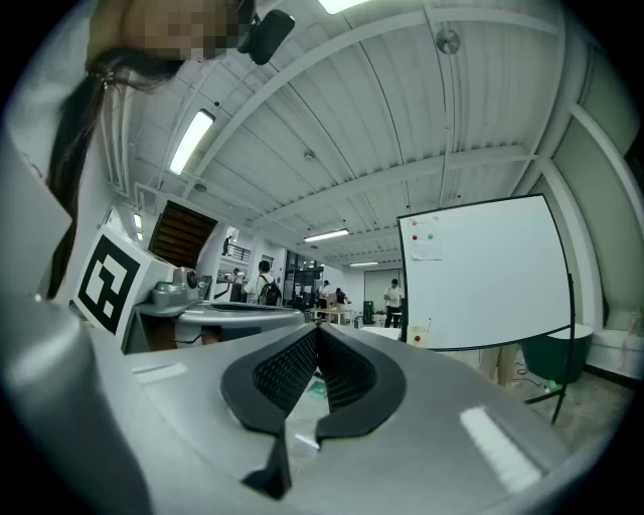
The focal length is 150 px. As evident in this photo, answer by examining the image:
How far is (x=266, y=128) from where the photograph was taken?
4.245ft

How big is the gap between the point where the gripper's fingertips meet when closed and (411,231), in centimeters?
96.4

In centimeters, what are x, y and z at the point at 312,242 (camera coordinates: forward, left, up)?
(373.5, 26.5, 24.5)

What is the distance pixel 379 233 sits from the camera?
3448 millimetres

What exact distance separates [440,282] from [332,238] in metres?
3.104

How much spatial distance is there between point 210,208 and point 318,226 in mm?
2288

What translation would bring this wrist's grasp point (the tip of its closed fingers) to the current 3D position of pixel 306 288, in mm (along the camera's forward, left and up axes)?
(3747, 426, -865)

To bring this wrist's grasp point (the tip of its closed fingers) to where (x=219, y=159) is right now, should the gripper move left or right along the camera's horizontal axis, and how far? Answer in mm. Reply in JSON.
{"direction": "left", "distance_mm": 1378}

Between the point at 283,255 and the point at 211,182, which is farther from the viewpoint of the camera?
the point at 283,255

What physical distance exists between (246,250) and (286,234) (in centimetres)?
107.5

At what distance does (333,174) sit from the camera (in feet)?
6.475

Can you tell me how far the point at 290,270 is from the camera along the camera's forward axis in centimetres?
385.2

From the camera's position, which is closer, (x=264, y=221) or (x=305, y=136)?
(x=305, y=136)

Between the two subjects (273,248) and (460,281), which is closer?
(460,281)

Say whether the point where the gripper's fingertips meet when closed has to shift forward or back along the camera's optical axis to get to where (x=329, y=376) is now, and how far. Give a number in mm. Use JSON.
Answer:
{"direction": "back", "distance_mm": 19}

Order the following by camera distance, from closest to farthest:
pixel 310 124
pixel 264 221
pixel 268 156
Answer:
pixel 310 124 → pixel 268 156 → pixel 264 221

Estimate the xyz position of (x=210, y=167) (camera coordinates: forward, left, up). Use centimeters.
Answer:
(172.2, 161.7, 123.0)

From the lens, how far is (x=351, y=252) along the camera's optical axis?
406.1cm

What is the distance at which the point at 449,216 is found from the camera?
2.477 feet

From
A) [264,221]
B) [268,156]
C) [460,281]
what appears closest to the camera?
[460,281]

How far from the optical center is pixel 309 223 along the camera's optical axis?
3.334 meters

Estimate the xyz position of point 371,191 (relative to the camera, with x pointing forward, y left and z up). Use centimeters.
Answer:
(224.6, -76.8, 96.8)

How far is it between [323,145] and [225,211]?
230.1 cm

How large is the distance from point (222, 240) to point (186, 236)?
3.723ft

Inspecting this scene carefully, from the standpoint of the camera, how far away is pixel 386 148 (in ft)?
4.907

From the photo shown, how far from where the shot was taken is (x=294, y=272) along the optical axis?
384.4 centimetres

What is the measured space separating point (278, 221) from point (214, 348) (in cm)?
315.3
